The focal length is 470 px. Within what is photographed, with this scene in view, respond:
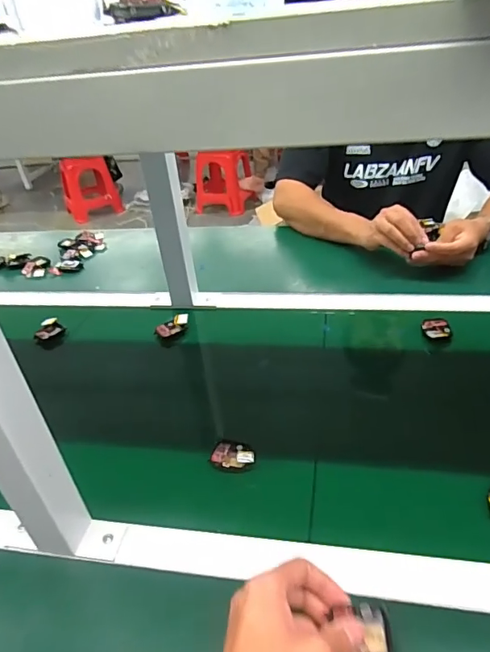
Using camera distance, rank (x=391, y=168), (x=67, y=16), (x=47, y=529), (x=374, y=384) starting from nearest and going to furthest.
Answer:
(x=67, y=16)
(x=47, y=529)
(x=391, y=168)
(x=374, y=384)

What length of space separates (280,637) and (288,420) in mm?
803

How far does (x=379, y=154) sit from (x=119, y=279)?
61.2 centimetres

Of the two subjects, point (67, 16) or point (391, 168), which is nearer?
point (67, 16)

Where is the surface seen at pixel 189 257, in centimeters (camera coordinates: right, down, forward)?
(-8.9, -11.1, 76.3)

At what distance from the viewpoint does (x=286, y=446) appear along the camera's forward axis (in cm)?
109.7

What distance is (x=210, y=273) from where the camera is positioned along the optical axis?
93.1cm

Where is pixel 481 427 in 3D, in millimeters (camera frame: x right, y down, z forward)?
(669, 288, 1340)

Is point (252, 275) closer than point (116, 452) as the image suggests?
No

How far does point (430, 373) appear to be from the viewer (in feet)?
4.55

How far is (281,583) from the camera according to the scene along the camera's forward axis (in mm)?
336

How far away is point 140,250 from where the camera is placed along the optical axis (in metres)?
1.03

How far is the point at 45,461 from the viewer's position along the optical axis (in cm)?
40.5

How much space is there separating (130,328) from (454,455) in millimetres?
1043

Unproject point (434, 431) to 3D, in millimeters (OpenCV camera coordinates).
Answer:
(560, 310, 1397)

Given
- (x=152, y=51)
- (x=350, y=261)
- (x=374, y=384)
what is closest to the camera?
(x=152, y=51)

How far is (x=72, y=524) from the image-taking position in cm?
45.1

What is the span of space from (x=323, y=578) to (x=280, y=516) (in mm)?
114

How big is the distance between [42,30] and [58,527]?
39.8cm

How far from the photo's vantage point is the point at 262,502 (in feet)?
1.60

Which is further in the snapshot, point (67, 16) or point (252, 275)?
point (252, 275)

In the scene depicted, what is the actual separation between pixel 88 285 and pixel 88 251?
0.351 feet

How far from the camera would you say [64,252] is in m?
1.00
